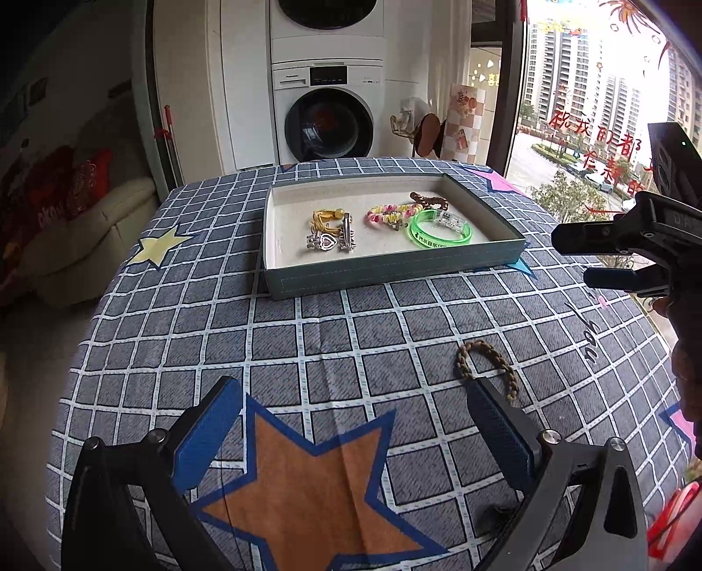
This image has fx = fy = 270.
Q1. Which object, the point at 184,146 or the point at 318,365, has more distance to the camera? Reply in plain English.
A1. Of the point at 184,146 and the point at 318,365, the more remote from the camera is the point at 184,146.

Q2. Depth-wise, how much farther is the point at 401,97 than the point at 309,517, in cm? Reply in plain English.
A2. The camera's distance to the point at 401,97 is greater than its distance to the point at 309,517 by 109.4 cm.

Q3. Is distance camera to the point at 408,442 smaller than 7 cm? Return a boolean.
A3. False

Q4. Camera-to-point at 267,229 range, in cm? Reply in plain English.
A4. The range from the camera to the point at 267,229 is 28.5 cm.

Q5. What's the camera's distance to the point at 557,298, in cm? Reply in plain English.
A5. Judging by eye, the point at 557,298 is 25.0 cm from the camera.

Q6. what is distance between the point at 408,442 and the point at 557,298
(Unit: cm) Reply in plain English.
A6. The direct distance between the point at 408,442 and the point at 557,298 works out to 24.2 cm.

